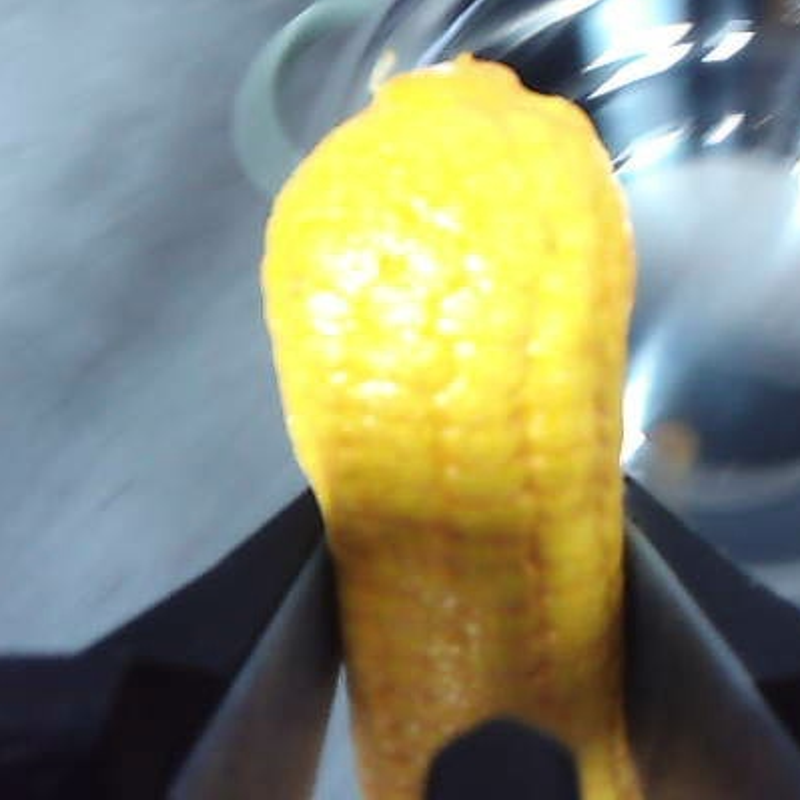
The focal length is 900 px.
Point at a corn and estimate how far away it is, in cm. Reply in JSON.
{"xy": [450, 259], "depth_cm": 8.9}
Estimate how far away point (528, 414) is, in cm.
9.2
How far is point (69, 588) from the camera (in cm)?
38.9
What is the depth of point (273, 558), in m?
0.098
